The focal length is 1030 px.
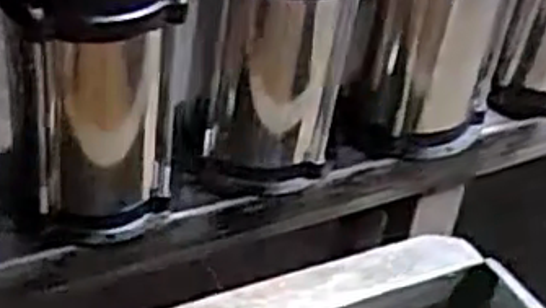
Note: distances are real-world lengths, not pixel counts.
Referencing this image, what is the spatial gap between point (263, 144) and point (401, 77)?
129 millimetres

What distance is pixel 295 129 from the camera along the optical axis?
2.635 ft

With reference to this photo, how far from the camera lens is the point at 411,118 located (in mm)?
880

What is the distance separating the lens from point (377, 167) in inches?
34.47

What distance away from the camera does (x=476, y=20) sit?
32.42 inches

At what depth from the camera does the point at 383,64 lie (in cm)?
82.5

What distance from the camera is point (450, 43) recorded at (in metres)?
0.833

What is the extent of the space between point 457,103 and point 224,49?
0.237 meters

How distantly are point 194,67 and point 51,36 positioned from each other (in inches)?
6.47

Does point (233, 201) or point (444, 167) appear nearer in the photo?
point (233, 201)

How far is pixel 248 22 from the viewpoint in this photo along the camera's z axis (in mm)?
734

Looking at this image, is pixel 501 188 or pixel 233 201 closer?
pixel 233 201

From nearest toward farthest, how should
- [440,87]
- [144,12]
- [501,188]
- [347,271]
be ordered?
[144,12], [347,271], [440,87], [501,188]

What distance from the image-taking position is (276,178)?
817mm

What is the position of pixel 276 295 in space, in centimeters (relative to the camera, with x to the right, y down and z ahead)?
(0.2, 10.2, 74.8)

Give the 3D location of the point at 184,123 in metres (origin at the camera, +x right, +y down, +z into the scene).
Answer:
(-0.070, -0.025, 0.813)

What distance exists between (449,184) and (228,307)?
29.9 centimetres

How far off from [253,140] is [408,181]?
0.582 ft

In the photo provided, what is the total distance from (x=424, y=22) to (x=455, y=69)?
0.078 metres

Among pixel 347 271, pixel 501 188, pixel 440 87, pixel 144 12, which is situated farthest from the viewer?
pixel 501 188

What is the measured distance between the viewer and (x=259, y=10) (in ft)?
2.373

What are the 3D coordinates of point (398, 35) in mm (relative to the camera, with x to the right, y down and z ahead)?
(97, -92, 802)

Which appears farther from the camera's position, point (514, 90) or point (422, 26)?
point (514, 90)
